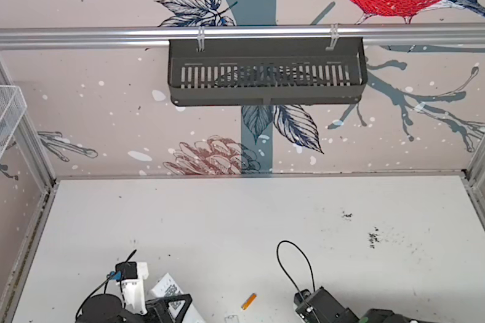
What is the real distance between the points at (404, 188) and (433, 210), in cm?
9.9
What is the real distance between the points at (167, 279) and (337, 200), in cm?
57.8
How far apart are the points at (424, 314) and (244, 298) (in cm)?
39.5
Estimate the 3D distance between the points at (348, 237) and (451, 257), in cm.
24.3
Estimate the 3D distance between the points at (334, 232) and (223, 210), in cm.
29.1
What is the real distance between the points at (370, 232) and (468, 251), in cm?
23.4
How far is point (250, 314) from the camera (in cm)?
98.0
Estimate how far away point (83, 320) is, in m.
0.629
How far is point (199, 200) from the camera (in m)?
1.216
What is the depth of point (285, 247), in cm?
80.9
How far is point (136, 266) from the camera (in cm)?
76.4
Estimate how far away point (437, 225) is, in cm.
113.0
